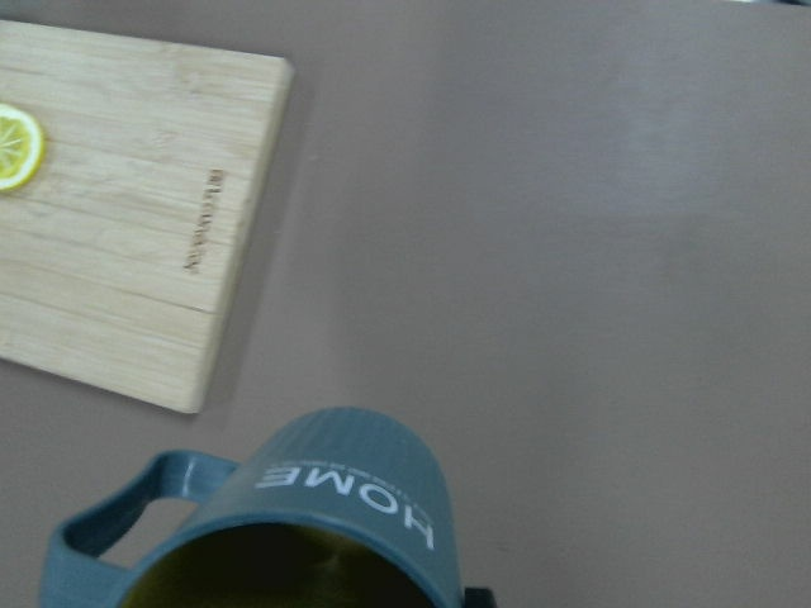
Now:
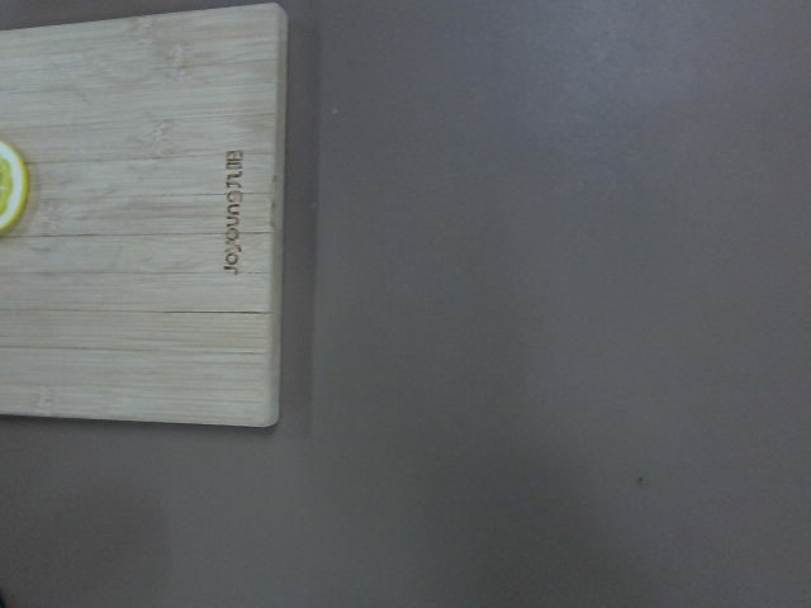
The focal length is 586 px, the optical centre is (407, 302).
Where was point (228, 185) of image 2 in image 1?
[206, 197]
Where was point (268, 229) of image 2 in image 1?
[229, 242]
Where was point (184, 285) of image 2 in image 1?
[147, 273]
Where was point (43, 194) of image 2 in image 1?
[52, 168]
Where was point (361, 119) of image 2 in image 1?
[333, 169]
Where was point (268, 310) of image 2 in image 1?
[213, 311]
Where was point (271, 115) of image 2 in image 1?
[257, 148]
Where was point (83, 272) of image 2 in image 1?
[66, 242]
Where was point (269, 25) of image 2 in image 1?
[272, 75]
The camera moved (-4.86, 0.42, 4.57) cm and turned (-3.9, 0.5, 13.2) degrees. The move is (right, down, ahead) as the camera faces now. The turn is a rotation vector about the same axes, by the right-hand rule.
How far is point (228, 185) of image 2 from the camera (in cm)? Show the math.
Same point in image 1: (206, 197)
Lens distortion: small
With the camera's turn undone = (206, 197) rotated by (3.9, -0.5, -13.2) degrees = (174, 206)
Shift in x = 174 - 228 = -54 px
Pixels from centre = 174 - 407 = -233 px
Depth = (focal length * move right - pixels from centre * move ahead) / shift = (586 * (-4.86) - (-233) * 4.57) / (-54) = (-2847.96 - (-1064.81)) / (-54) = -1783.15 / (-54) = 33.0 cm
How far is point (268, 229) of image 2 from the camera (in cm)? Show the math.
Same point in image 1: (229, 242)
Lens distortion: small
With the camera's turn undone = (229, 242) rotated by (3.9, -0.5, -13.2) degrees = (208, 245)
Shift in x = 208 - 268 = -60 px
Pixels from centre = 208 - 407 = -199 px
Depth = (focal length * move right - pixels from centre * move ahead) / shift = (586 * (-4.86) - (-199) * 4.57) / (-60) = (-2847.96 - (-909.43)) / (-60) = -1938.53 / (-60) = 32.3 cm
